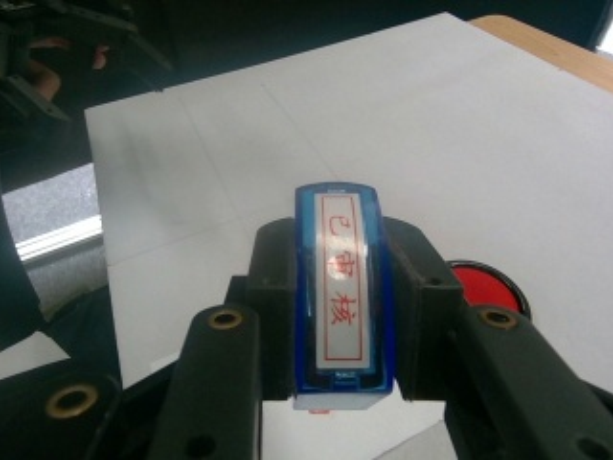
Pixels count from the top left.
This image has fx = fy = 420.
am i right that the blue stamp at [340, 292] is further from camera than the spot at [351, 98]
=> no
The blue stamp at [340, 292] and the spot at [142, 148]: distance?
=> It comes to 38.2 cm.
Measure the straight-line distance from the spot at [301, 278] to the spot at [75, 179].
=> Best guess: 169.2 cm.
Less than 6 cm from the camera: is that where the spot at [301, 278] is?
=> no
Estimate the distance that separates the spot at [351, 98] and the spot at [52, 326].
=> Straight line: 37.9 cm.
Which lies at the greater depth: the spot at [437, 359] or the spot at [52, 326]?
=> Probably the spot at [52, 326].
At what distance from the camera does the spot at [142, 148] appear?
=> It's roughly 41.5 cm from the lens.
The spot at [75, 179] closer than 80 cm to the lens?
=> no
